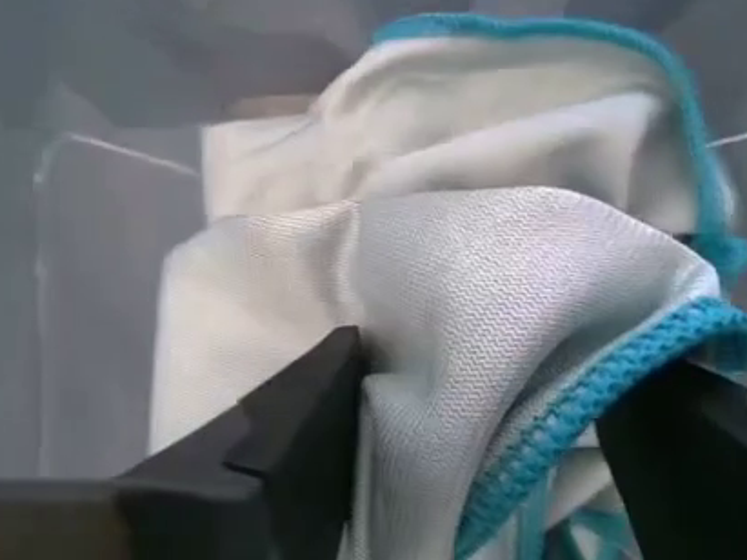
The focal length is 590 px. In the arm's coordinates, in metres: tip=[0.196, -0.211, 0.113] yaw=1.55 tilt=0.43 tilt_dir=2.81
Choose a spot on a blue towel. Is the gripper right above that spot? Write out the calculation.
Blue towel: pixel (484, 288)
Going straight down, the gripper lands at: (470, 361)
Offset right in the picture ≈ -0.005 m, ignoring height (the point only appears right of the landing spot because of the viewpoint)
Offset up in the picture ≈ 0.013 m
Picture right, in the arm's axes = (cos(yaw), sin(yaw)) = (cos(1.55), sin(1.55)) = (0.021, 1.000)
Picture up, in the arm's axes = (-sin(yaw), cos(yaw)) = (-1.000, 0.021)
Move = offset right × picture right + offset up × picture up = -0.005 × (0.021, 1.000) + 0.013 × (-1.000, 0.021) = (-0.013, -0.005) m
Target = tip + move = (0.196, -0.211) + (-0.013, -0.005) = (0.183, -0.216) m
Length of the move = √((-0.013)² + (-0.005)²) = 0.014 m
Lined up (within 0.02 m)? 0.014 < 0.02, so yes
